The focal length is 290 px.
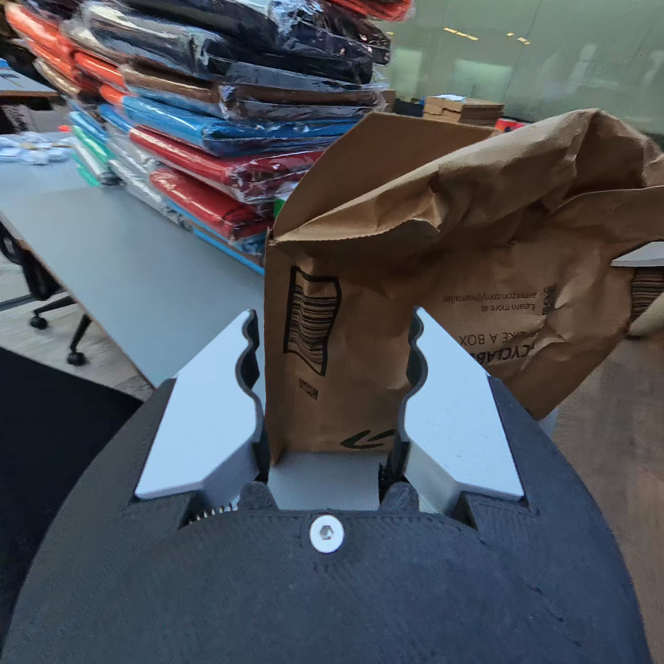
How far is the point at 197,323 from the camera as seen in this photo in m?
0.472

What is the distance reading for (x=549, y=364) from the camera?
0.261m

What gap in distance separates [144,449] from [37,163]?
5.846 ft

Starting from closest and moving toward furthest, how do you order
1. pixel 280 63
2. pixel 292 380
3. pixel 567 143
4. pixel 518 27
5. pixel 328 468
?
pixel 567 143 < pixel 292 380 < pixel 328 468 < pixel 280 63 < pixel 518 27

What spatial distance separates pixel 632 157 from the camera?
0.184 metres

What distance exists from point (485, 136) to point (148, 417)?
8.32 inches

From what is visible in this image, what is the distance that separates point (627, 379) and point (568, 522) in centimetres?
239.2

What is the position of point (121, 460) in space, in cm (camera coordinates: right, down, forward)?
(-4.9, 3.0, 6.7)

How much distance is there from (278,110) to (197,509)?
492 mm

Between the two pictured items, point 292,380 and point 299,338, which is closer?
point 299,338

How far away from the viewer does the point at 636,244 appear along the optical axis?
0.242 m

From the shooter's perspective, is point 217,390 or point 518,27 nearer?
point 217,390

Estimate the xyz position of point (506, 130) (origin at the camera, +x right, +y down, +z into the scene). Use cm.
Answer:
(91.6, -106.1, 150.9)

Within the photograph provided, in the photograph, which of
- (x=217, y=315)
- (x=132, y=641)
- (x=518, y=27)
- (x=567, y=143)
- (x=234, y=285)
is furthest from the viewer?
(x=518, y=27)

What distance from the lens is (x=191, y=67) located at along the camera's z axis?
1.058 feet

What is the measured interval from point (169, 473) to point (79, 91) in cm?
97.8

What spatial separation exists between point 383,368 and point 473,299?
88 mm

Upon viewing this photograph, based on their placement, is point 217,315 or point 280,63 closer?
point 280,63

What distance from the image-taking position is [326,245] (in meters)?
0.152

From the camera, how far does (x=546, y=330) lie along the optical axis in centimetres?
24.5

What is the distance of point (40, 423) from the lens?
26.4 centimetres

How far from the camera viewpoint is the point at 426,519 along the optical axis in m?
0.051

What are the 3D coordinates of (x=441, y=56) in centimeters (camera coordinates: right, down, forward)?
(131.0, -331.6, 347.6)
